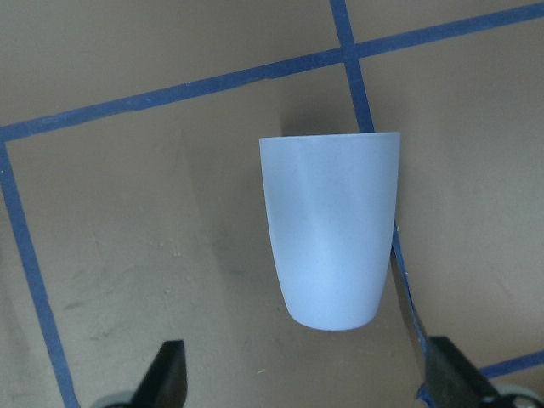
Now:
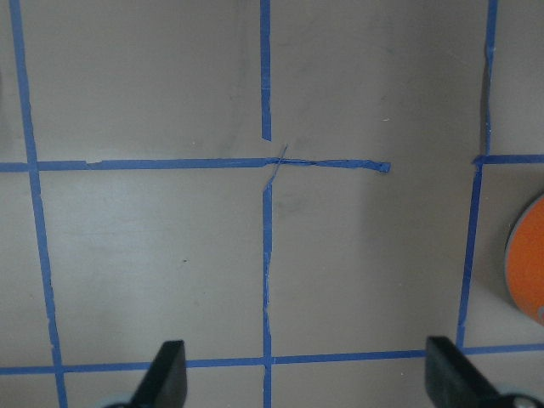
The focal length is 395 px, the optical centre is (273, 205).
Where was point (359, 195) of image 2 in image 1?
out of view
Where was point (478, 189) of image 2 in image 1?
out of view
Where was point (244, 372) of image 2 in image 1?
out of view
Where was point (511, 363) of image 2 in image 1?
out of view
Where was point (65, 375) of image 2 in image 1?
out of view
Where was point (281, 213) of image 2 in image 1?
out of view
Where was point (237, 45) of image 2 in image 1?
[6, 322]
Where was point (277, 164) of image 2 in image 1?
out of view
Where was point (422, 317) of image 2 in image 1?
out of view
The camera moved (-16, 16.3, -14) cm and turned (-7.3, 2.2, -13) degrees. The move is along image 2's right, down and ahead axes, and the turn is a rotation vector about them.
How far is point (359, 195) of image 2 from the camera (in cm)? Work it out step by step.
Match in image 1: out of view, so can't triangulate
Estimated depth ≈ 43.4 cm
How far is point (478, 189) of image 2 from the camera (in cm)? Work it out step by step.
Match in image 1: out of view, so can't triangulate
Estimated depth ≈ 44.1 cm
